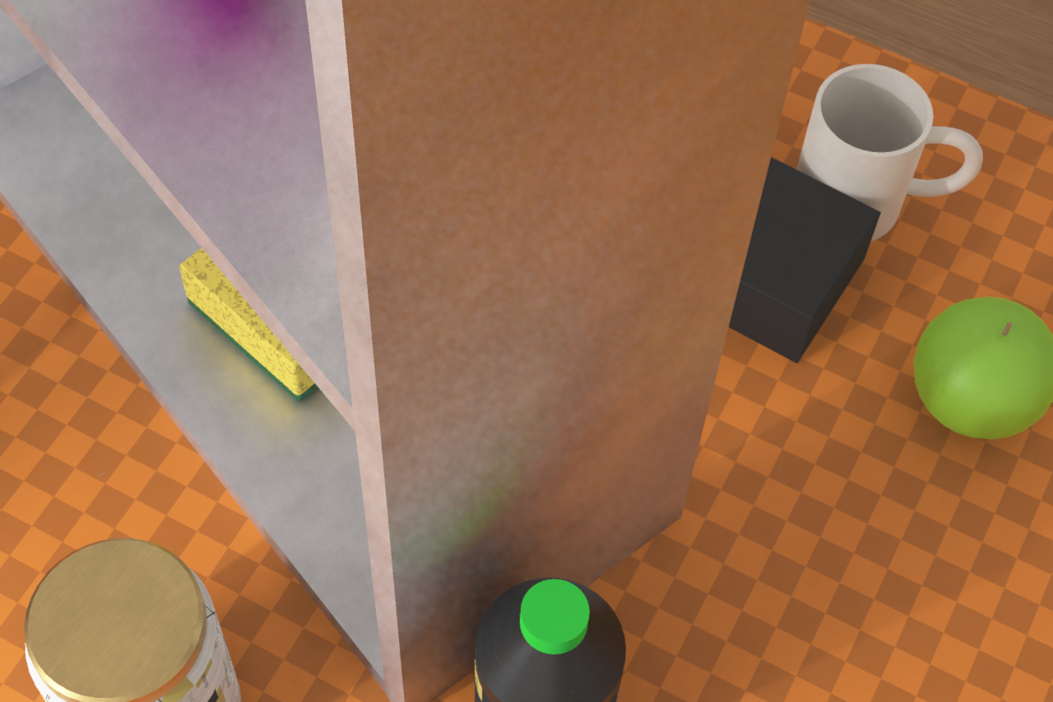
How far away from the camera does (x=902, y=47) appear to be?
1.921 meters

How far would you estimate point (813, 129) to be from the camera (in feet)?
3.237

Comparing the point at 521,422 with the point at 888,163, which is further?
the point at 888,163

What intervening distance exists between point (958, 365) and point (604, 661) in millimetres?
274

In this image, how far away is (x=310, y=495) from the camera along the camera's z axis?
3.023ft

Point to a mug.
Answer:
(879, 125)

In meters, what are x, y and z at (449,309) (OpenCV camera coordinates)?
(-0.026, -0.014, 0.578)

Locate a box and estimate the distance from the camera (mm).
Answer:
(799,259), 969 mm

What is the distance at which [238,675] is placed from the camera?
88.8 centimetres

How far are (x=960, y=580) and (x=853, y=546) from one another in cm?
5.9

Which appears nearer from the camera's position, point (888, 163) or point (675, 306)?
point (675, 306)

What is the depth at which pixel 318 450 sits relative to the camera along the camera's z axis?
0.935 m

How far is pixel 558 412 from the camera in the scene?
71.0 centimetres

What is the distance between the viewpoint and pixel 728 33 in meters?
0.567

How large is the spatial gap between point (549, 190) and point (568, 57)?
0.063 m

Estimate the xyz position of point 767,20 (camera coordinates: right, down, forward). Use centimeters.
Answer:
(8.0, -11.0, 57.9)

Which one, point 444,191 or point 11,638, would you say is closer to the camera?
point 444,191

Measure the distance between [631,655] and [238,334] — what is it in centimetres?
27.3

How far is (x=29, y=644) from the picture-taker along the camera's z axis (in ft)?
2.492
